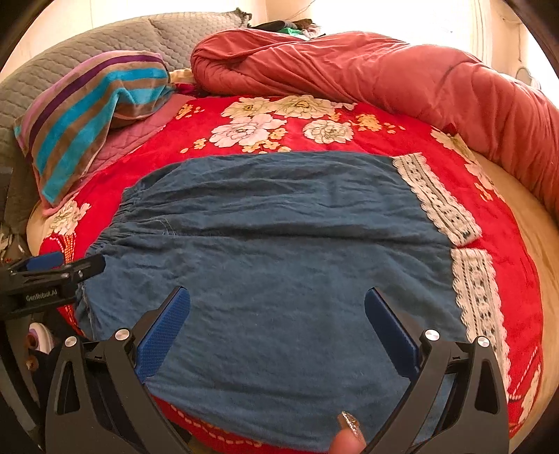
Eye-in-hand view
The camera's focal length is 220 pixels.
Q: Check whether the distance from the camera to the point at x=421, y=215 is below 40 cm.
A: yep
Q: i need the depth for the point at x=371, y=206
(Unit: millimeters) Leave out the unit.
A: 252
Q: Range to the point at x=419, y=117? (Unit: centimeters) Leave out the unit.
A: 42.3
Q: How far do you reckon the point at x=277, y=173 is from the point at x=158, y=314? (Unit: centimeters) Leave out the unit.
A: 24.7
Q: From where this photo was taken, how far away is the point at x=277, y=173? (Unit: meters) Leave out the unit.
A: 0.292
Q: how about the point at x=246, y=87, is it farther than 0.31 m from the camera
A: yep
